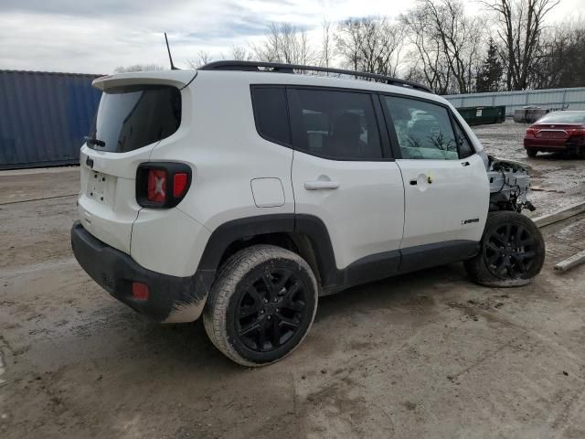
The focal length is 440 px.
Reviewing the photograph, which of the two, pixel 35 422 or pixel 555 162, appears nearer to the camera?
pixel 35 422

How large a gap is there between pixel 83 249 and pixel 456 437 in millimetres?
2470

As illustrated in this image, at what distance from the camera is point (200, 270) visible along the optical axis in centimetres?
247

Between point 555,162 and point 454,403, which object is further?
point 555,162

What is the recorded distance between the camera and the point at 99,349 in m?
3.08

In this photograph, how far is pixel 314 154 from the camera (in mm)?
2883

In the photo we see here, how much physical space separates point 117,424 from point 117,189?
1.29 m

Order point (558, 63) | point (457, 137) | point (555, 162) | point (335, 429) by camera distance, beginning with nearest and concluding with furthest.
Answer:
1. point (335, 429)
2. point (457, 137)
3. point (555, 162)
4. point (558, 63)

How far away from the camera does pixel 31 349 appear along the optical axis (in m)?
3.08

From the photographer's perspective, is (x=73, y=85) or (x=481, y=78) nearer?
(x=73, y=85)

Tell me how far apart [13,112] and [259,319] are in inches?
504

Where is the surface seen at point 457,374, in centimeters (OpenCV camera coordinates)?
(102, 96, 272)

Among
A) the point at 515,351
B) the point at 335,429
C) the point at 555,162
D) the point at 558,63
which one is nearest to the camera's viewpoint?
the point at 335,429

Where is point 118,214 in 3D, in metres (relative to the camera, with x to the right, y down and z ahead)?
(-1.01, -0.03, 2.55)

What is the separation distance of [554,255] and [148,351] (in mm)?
4475

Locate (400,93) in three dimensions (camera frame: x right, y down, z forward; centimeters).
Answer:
(85, -99, 346)

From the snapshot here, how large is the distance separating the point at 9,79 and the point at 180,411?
1314 cm

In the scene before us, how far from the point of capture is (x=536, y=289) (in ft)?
13.4

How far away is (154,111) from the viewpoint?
253cm

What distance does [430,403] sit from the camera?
8.09 ft

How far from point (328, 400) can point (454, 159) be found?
227cm

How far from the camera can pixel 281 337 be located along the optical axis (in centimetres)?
288

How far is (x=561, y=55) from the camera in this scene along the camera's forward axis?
4559 cm
